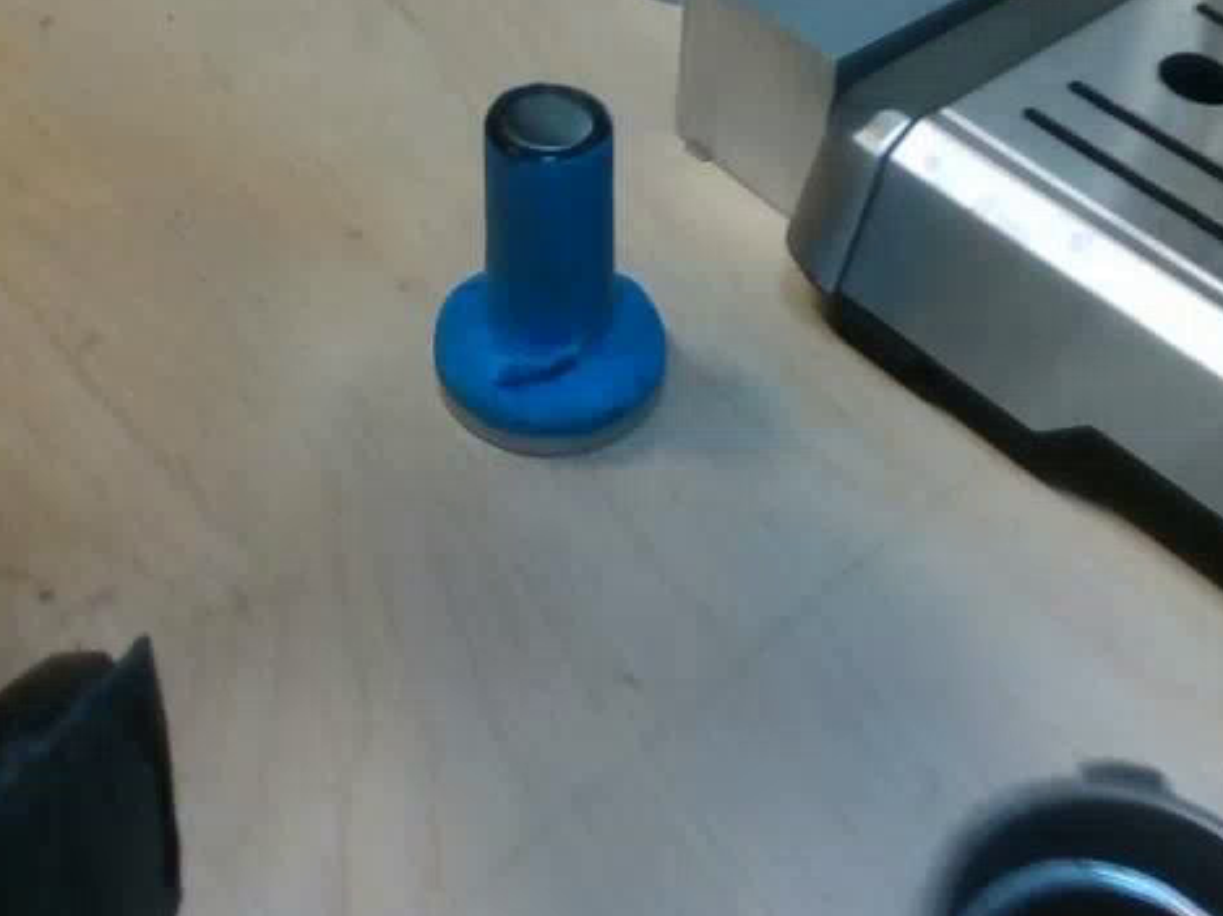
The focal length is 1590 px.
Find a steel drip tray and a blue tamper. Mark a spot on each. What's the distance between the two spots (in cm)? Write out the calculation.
Steel drip tray: pixel (1177, 215), depth ≈ 31.7 cm
Blue tamper: pixel (548, 298), depth ≈ 32.1 cm
Difference across the image ≈ 12.6 cm
Depth difference = 32.1 − 31.7 = 0.4 cm
Straight-line distance = √(difference across the image² + depth difference²) = √(12.6² + 0.4²) = 12.6 cm
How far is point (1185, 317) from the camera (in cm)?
30.1
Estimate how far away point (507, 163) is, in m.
0.301
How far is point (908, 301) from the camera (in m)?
0.338
